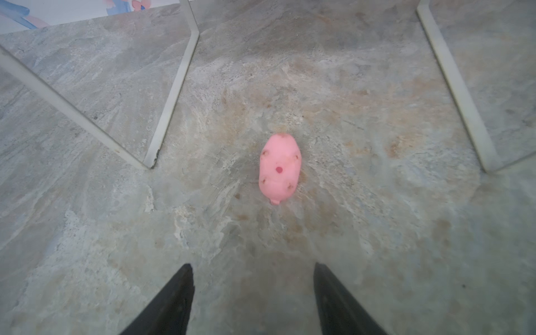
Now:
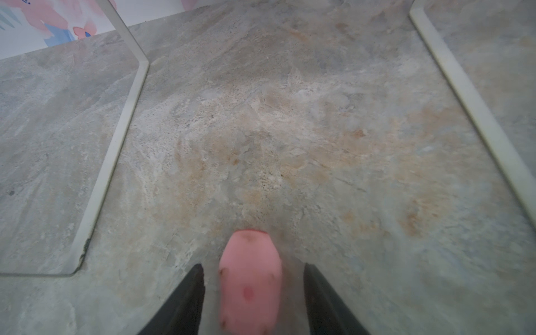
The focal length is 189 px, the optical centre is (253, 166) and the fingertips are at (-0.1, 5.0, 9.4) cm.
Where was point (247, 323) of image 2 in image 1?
[278, 181]
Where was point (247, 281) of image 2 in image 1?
[280, 161]
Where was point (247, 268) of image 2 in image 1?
[280, 152]
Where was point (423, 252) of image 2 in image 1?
[398, 167]
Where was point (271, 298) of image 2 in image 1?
[294, 172]
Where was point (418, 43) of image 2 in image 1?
[420, 31]
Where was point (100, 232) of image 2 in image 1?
[166, 145]
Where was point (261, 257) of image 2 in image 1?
[290, 147]
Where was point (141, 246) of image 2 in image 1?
[198, 155]
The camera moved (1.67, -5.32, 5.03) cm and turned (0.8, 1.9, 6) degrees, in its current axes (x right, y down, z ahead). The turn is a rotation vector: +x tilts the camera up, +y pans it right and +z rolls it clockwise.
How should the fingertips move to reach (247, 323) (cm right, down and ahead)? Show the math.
In image 1: (278, 181)
Lens distortion: small
Corrected for the turn = (278, 181) rotated by (-0.8, -1.9, -6) degrees = (273, 181)
Shift in y = 181 - 323 = -142 px
Pixels from centre = 181 - 166 = 15 px
Depth = (focal length · move down - pixels from centre · move ahead) / shift = (189 · (-5.32) - 15 · 5.03) / (-142) = (-1005.48 - 75.45) / (-142) = -1080.93 / (-142) = 7.6 cm
Right of the camera ≈ -0.2 cm
Down from the camera ≈ 5.9 cm
Offset = (right, down, depth) - fingertips = (-0.2, 5.9, 7.6) - (-0.1, 5.0, 9.4) = (-0.1, 0.9, -1.8) cm
Between the fingers? yes
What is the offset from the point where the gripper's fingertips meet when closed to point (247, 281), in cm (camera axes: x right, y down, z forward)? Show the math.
In image 1: (280, 161)
Lens distortion: small
Corrected for the turn = (280, 161) rotated by (-0.8, -1.9, -6) degrees = (273, 161)
Shift in y = 161 - 281 = -120 px
Pixels from centre = 161 - 166 = -5 px
Depth = (focal length · move down - pixels from centre · move ahead) / shift = (189 · (-5.32) - (-5) · 5.03) / (-120) = (-1005.48 - (-25.15)) / (-120) = -980.33 / (-120) = 8.2 cm
Right of the camera ≈ -0.2 cm
Down from the camera ≈ 4.7 cm
Offset = (right, down, depth) - fingertips = (-0.2, 4.7, 8.2) - (-0.1, 5.0, 9.4) = (-0.1, -0.3, -1.2) cm
Between the fingers? yes
